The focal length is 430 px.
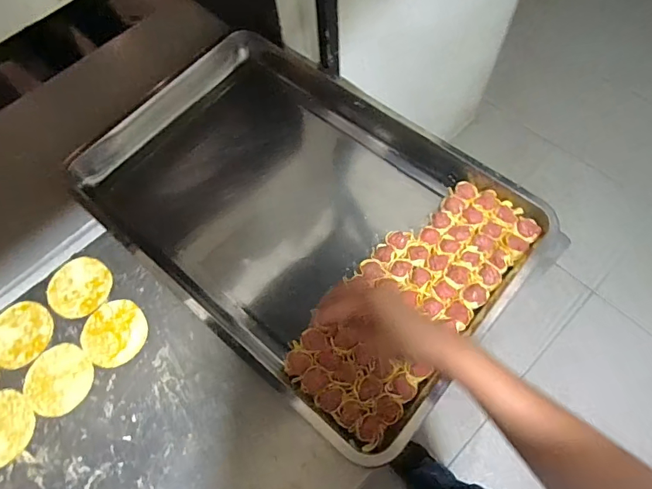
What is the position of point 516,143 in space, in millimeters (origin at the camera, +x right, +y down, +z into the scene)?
(770, -410, 1757)

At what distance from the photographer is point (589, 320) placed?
1.367 m

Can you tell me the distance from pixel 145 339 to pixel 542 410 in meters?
0.465

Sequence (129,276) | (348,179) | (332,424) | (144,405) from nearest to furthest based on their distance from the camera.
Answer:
(332,424) → (144,405) → (129,276) → (348,179)

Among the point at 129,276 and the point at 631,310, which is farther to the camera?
the point at 631,310

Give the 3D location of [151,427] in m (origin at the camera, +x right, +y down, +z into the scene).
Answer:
(-0.208, 0.219, 0.519)

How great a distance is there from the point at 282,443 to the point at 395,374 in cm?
15.4

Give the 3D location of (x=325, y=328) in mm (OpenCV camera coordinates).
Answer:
(-1, 101, 524)

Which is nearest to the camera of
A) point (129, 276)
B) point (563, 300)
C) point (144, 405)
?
point (144, 405)

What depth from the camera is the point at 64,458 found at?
51.1 cm

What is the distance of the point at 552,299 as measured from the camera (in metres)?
1.408

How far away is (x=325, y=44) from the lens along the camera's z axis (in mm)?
665

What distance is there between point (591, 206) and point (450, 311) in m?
1.398

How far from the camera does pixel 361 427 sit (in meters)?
0.474

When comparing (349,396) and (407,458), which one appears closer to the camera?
(349,396)

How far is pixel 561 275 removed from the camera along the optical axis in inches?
55.10

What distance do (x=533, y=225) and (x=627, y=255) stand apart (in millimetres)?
1264

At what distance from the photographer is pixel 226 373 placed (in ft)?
1.765

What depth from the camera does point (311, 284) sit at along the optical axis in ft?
2.785

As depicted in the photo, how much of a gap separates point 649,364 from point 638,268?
354 millimetres

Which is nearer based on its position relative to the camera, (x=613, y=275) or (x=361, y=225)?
(x=361, y=225)

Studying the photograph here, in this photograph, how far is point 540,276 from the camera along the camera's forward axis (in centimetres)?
142.2

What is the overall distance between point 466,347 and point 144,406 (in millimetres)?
387
